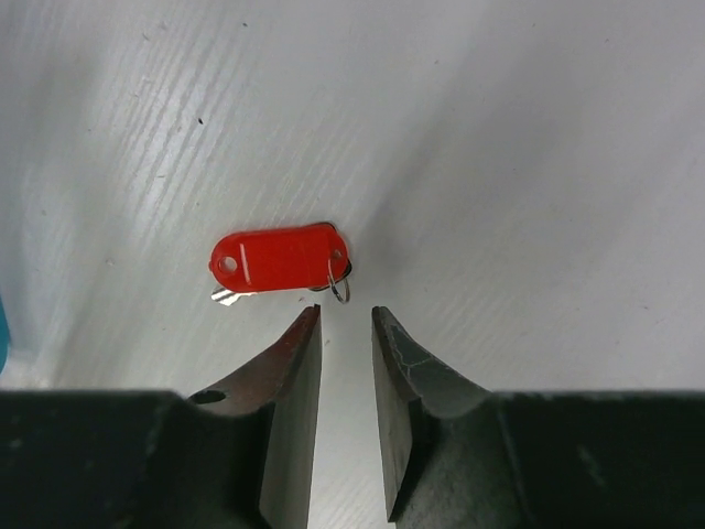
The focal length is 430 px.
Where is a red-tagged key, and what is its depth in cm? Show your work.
Location: (306, 256)
Edges: (209, 265), (348, 261)
Size in pixels = √((348 − 209)² + (265 − 261)²) = 139 px
Physical size ≈ 4.9 cm
Depth = focal length × physical size / size in pixels = 430 × 4.9 / 139 = 15.2 cm
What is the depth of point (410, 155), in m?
0.149
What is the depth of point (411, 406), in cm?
6.6
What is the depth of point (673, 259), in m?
0.167
